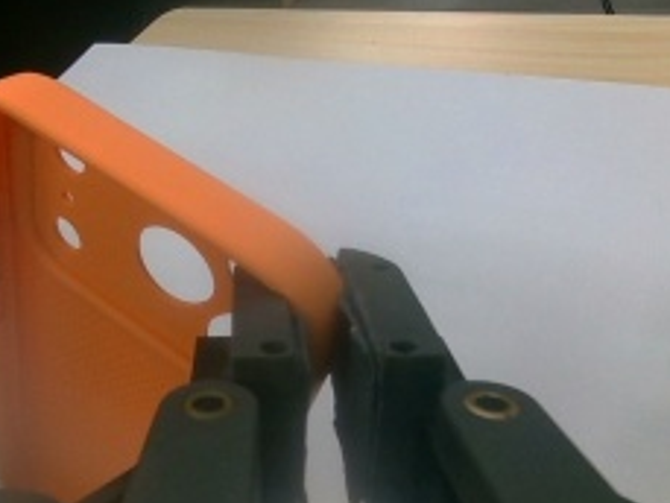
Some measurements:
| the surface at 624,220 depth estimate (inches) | 12 |
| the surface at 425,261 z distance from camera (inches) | 13 |
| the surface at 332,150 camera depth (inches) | 16 |
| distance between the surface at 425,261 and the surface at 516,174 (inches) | 3 |
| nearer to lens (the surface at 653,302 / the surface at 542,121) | surface at 653,302 |
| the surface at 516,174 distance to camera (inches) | 14 |
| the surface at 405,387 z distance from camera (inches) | 3 |
